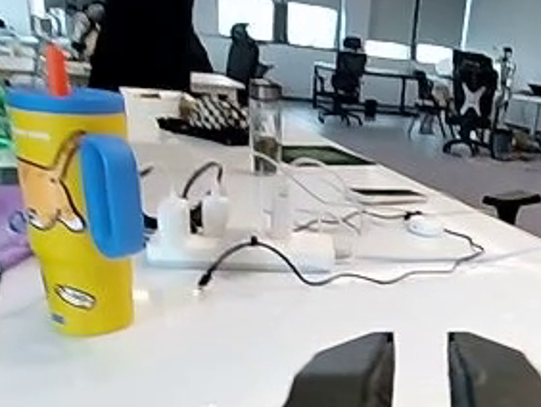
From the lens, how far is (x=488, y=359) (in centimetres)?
7.2

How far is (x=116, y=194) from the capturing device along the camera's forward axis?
0.507 metres

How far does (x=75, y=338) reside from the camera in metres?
0.563

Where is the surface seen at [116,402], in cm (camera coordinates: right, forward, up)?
(-11.4, 45.8, -15.0)

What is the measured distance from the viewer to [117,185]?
505 millimetres

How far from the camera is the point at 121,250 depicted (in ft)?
1.713

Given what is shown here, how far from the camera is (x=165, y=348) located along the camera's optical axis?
0.541 metres

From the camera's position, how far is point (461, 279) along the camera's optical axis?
717mm

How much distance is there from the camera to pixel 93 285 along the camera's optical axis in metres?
0.559

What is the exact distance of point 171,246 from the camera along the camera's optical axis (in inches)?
29.06
